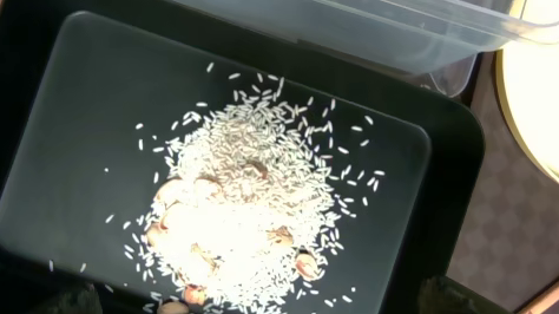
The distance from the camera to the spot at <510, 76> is 24.8 centimeters.
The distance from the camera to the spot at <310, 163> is 24.3 centimeters.
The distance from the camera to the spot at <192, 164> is 23.3 centimeters.
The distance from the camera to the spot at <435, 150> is 24.9 centimeters.
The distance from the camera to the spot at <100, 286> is 22.8 centimeters.
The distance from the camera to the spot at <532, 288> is 25.5 centimeters.
